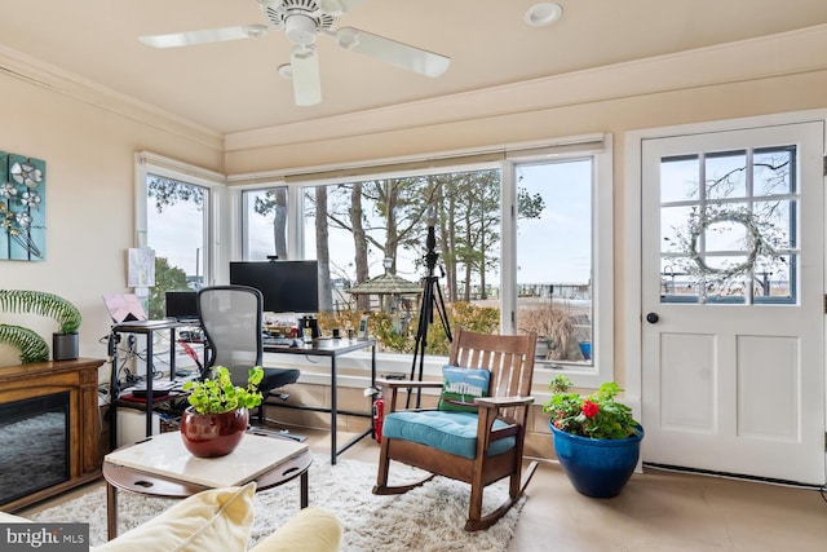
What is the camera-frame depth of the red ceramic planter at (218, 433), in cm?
165.5
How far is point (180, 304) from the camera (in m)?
3.271
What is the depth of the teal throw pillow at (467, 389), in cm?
255.7
